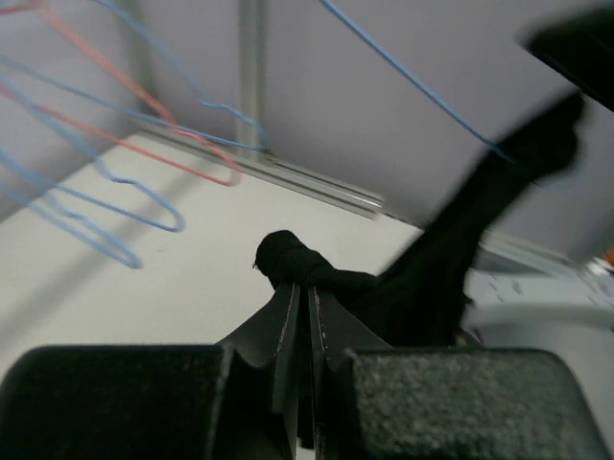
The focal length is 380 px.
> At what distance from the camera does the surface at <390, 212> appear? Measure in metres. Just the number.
0.840
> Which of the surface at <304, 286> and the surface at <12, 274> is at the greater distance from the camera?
surface at <12, 274>
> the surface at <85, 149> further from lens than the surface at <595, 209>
Yes
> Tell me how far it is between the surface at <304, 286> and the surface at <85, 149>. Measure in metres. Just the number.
0.866
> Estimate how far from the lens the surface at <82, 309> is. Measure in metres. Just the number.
0.573
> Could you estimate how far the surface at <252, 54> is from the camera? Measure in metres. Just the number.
0.641
